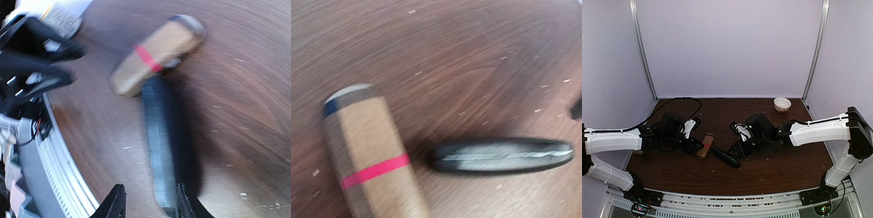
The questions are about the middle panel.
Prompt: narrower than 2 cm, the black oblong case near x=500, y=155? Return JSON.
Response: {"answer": false}

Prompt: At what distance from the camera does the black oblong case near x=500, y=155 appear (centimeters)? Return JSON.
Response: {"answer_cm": 17.3}

